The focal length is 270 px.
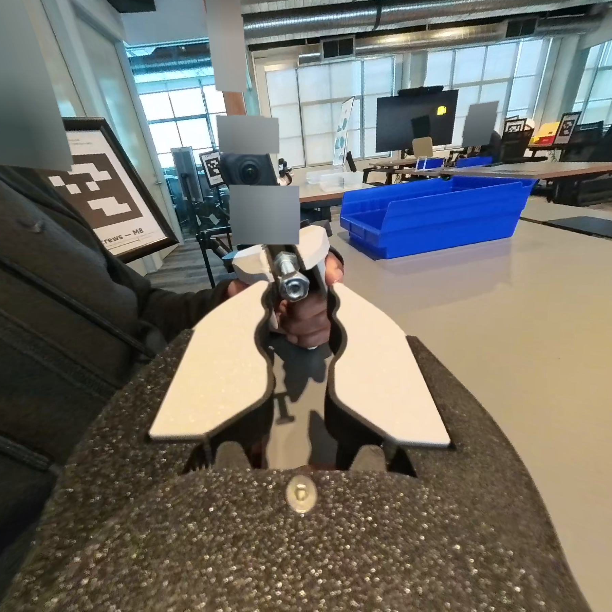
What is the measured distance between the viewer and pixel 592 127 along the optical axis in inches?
133.92

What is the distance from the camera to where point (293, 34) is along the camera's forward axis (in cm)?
413.6

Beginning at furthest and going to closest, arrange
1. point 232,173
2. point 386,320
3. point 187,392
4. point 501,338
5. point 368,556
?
point 501,338
point 232,173
point 386,320
point 187,392
point 368,556

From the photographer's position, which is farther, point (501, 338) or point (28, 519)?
point (501, 338)

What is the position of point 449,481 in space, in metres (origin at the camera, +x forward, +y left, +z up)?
(0.055, -0.028, -0.035)

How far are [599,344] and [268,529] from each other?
346mm

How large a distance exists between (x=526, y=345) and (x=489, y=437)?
0.261 metres

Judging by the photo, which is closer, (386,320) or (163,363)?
(163,363)

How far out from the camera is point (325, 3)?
3664mm

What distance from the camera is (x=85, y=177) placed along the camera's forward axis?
1.849ft

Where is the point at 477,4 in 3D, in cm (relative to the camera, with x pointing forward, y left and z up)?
(417.8, -259.8, 458.6)

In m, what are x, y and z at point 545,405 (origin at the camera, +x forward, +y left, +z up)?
(0.206, -0.175, -0.073)

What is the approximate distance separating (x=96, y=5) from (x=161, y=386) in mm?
4428

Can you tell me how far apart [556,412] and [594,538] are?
8.2 cm

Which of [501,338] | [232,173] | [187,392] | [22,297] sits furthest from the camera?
[501,338]

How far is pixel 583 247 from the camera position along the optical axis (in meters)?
0.461

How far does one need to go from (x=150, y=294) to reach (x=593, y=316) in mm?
513

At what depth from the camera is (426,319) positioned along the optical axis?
0.320 metres

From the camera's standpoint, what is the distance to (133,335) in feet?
0.645

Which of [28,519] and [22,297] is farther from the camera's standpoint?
[22,297]

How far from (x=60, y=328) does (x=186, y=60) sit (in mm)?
5742

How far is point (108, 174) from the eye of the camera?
597 mm

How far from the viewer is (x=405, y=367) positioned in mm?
80
